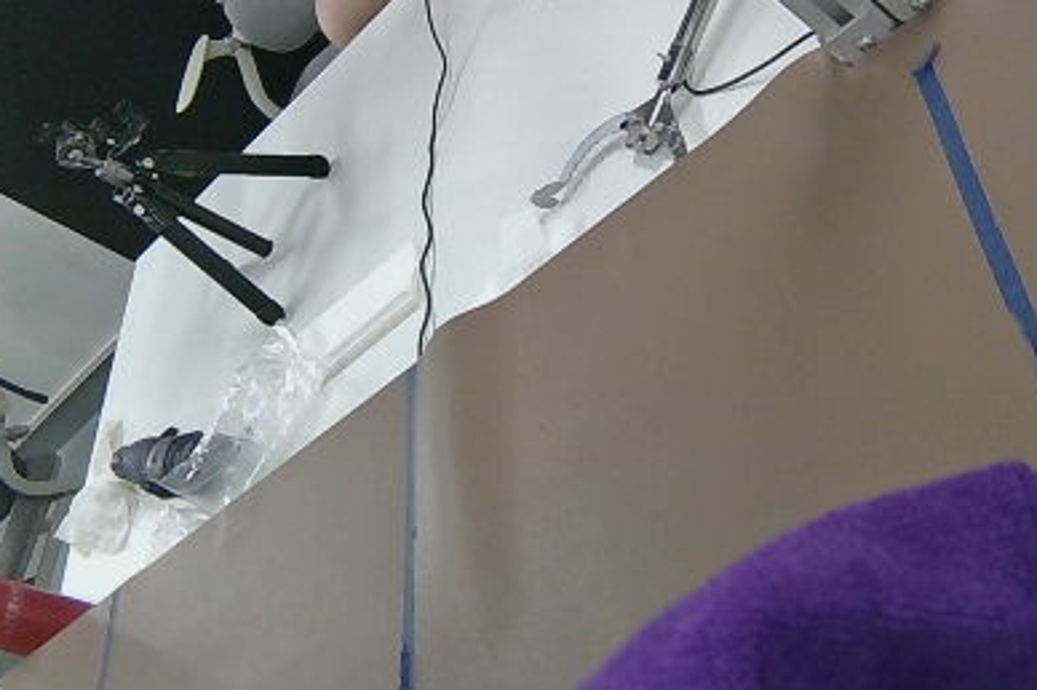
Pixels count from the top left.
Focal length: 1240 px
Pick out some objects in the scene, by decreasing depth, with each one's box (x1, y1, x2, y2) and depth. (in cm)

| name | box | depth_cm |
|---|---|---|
| black mini tripod | [51, 102, 331, 326] | 126.2 |
| clear plastic bag | [166, 326, 323, 513] | 118.4 |

